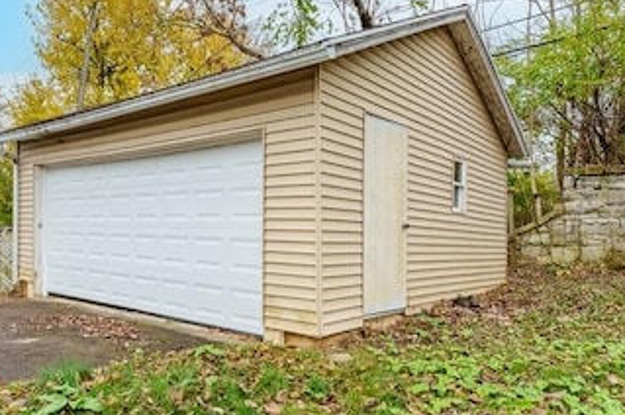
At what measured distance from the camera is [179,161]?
21.9 ft

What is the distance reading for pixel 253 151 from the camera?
5982 millimetres

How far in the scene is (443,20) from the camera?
7.55 m

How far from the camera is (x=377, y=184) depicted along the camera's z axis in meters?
6.45

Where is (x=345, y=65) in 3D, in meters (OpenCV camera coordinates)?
(0.31, -1.42, 5.94)

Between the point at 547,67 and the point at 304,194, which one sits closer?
the point at 304,194

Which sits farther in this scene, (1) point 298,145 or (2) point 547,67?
(2) point 547,67

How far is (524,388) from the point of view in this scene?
13.7 ft

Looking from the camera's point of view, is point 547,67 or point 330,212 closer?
point 330,212

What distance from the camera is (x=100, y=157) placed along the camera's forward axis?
7491mm

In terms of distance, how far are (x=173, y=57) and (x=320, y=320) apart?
609 inches

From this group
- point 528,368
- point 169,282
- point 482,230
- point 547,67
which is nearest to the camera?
point 528,368

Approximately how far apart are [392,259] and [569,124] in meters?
6.88

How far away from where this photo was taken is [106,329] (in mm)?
6144

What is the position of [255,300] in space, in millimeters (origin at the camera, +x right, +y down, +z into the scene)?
(-614, 994, 5870)

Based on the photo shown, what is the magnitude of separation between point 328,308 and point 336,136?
170 cm

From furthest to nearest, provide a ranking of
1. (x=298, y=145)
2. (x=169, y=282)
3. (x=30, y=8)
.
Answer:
1. (x=30, y=8)
2. (x=169, y=282)
3. (x=298, y=145)

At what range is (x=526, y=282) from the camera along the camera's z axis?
999 cm

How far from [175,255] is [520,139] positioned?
669 cm

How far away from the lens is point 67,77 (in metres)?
18.1

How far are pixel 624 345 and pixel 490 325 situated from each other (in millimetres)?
1439

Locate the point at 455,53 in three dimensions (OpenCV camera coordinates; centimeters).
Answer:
(199, -215, 851)

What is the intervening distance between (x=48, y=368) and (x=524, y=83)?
35.4ft
